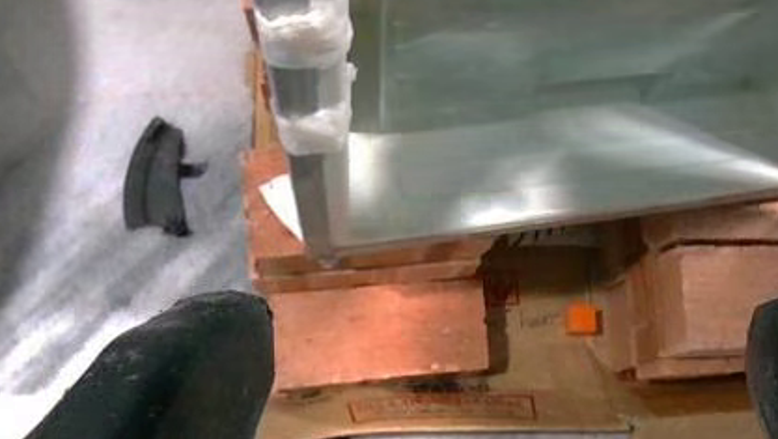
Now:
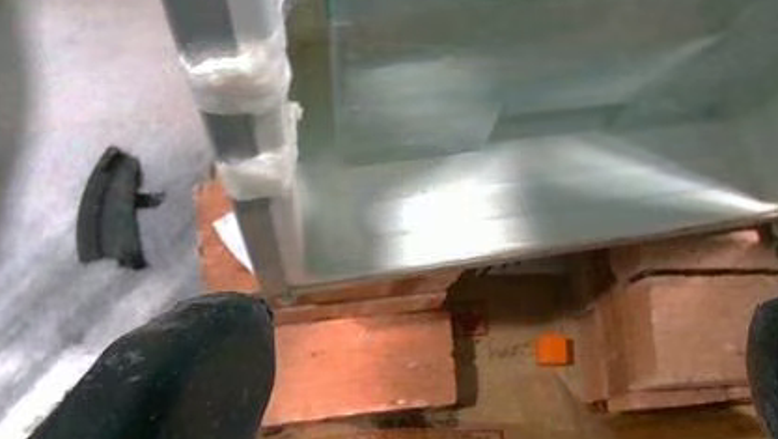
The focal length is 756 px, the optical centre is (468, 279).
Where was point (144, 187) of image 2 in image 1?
[187, 157]
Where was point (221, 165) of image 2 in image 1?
[281, 121]
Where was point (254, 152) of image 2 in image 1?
[314, 108]
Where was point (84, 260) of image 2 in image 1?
[131, 227]
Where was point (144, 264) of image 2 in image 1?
[187, 231]
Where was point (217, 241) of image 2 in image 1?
[263, 205]
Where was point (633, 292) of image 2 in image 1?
[664, 261]
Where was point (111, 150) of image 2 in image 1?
[155, 121]
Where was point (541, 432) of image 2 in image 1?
[571, 399]
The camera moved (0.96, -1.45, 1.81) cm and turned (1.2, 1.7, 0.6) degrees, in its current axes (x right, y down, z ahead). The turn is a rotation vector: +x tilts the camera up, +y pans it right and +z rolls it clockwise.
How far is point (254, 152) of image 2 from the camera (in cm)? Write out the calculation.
Same point in image 1: (314, 108)
Lens distortion: small
With the camera's turn undone = (314, 108) rotated by (-1.2, -1.7, -0.6) degrees = (290, 125)
Disparity in x = 290 - 254 = 36 px
Pixels from centre = 290 - 468 = -178 px
Depth = (focal length * move right - pixels from centre * move ahead) / disparity = (756 * 0.96 - (-178) * 1.81) / 36 = (725.76 - (-322.18)) / 36 = 1047.94 / 36 = 29.1 cm
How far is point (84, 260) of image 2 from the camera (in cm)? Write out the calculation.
Same point in image 1: (131, 227)
Lens distortion: small
With the camera's turn undone = (131, 227) rotated by (-1.2, -1.7, -0.6) degrees = (104, 246)
Disparity in x = 104 - 84 = 20 px
Pixels from centre = 104 - 468 = -364 px
Depth = (focal length * move right - pixels from centre * move ahead) / disparity = (756 * 0.96 - (-364) * 1.81) / 20 = (725.76 - (-658.84)) / 20 = 1384.6 / 20 = 69.2 cm
